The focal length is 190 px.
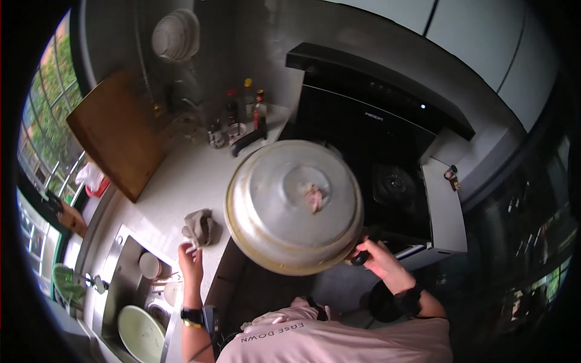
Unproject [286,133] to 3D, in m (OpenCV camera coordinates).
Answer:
(-0.071, -0.232, 1.005)

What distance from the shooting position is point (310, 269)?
343 millimetres

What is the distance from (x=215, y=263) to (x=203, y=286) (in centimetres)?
10.1

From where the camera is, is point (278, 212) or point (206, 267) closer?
point (278, 212)

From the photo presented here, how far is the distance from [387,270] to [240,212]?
12.25 inches

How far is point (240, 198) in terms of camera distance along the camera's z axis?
340 mm

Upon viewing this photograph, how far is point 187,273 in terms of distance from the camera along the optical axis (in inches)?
13.18

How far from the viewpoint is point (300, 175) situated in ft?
1.190

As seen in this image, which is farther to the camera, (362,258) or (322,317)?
(322,317)

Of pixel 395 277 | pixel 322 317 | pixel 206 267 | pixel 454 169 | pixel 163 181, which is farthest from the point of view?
pixel 454 169

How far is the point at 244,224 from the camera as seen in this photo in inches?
12.74

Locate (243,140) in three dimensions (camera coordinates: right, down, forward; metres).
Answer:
(-0.128, -0.079, 0.410)

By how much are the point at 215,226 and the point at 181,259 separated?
0.232 m

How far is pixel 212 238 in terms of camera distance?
0.581 m

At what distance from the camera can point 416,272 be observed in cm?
156.2

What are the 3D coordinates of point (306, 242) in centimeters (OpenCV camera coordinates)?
(1.3, 11.7, 31.0)

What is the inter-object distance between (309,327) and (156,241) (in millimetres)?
666

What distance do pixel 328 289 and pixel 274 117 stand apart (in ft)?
4.093

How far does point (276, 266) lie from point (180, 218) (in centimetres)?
51.9

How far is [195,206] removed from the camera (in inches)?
26.08

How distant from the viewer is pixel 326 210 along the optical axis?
1.110 feet

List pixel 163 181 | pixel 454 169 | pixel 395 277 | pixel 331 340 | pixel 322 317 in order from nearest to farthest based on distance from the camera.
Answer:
pixel 331 340, pixel 395 277, pixel 322 317, pixel 163 181, pixel 454 169

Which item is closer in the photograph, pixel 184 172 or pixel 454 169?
pixel 184 172
